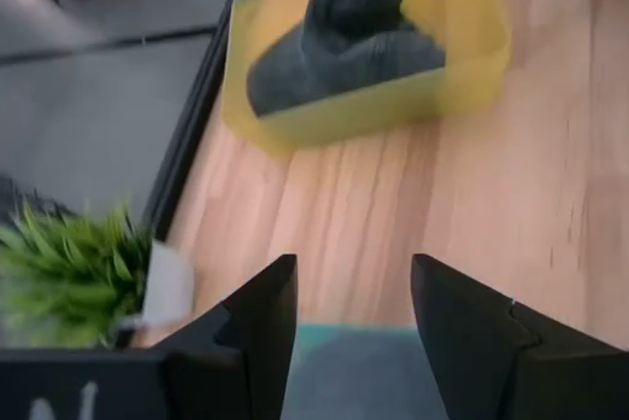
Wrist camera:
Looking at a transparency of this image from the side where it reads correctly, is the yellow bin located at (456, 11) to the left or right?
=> right
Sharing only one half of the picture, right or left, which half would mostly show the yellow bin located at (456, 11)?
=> right
